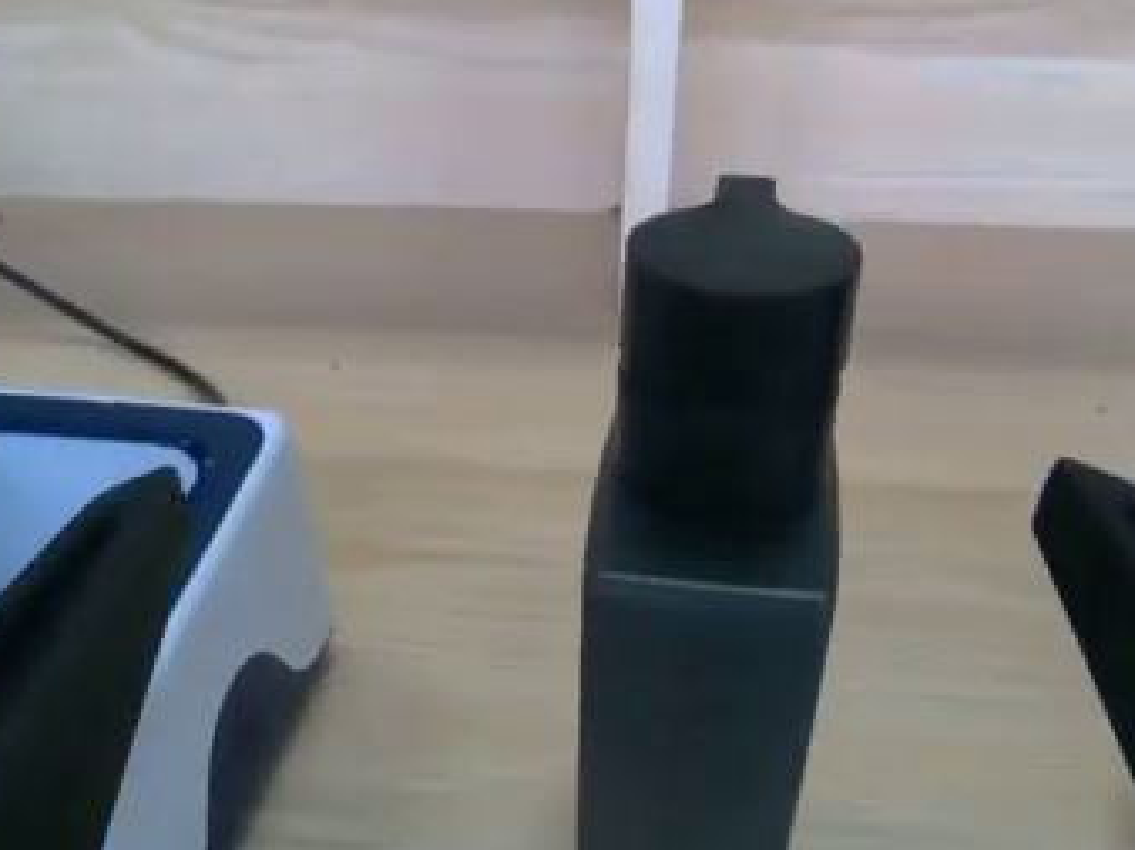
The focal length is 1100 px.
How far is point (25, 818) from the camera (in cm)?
8.2
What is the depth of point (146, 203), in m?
0.557
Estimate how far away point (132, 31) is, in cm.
50.8
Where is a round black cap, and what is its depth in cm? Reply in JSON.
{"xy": [737, 351], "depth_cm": 13.1}
